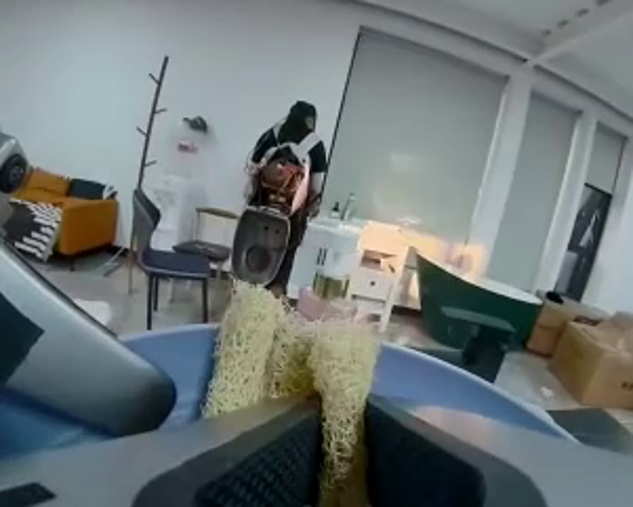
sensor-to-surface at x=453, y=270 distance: 2.58 meters
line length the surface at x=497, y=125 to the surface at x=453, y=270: 1.53 meters
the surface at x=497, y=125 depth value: 2.68 meters
